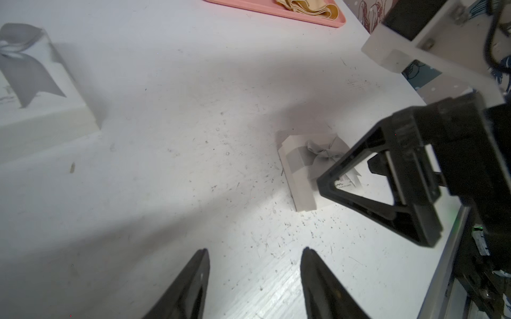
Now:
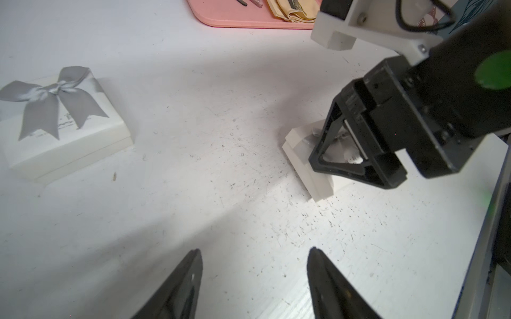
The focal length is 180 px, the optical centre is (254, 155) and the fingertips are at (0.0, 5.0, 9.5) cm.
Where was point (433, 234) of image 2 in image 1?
[405, 248]
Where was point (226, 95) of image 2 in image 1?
[216, 84]
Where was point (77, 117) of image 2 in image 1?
[22, 93]
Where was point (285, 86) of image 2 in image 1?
[281, 82]
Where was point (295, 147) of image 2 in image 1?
[288, 153]
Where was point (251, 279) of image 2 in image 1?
[225, 293]
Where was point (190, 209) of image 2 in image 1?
[163, 212]
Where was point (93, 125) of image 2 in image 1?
[44, 104]
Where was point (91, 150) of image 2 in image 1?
[41, 134]
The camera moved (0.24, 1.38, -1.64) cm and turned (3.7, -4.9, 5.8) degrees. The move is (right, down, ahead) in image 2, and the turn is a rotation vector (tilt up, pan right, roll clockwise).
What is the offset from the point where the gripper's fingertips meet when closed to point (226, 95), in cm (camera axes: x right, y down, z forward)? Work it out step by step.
Same point in image 1: (216, 84)
Lens distortion: small
Corrected for the turn = (216, 84) rotated by (-3.7, 4.9, -5.8) degrees = (226, 101)
Disparity in y = 101 - 95 = 6 px, too small to triangulate
Estimated depth ≈ 25.0 cm
Right of the camera ≈ -3.8 cm
Down from the camera ≈ -7.9 cm
Offset = (right, down, depth) - fingertips = (-3.8, -7.9, 25.0) - (0.0, 5.0, 9.5) = (-3.8, -12.9, 15.5) cm
Would the fingertips close on that exact spot? no
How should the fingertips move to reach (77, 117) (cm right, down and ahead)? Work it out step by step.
Same point in image 1: (22, 93)
Lens distortion: small
Corrected for the turn = (22, 93) rotated by (-3.7, 4.9, -5.8) degrees = (58, 131)
Disparity in x = 58 - 77 = -19 px
Pixels from centre = 58 - 254 = -196 px
Depth = (focal length · move right - pixels from centre · move ahead) / disparity = (180 · 0.24 - (-196) · (-1.64)) / (-19) = (43.2 - 321.44) / (-19) = -278.24 / (-19) = 14.6 cm
Right of the camera ≈ -14.4 cm
Down from the camera ≈ -2.9 cm
Offset = (right, down, depth) - fingertips = (-14.4, -2.9, 14.6) - (0.0, 5.0, 9.5) = (-14.4, -7.9, 5.1) cm
Would the fingertips close on that exact spot? no
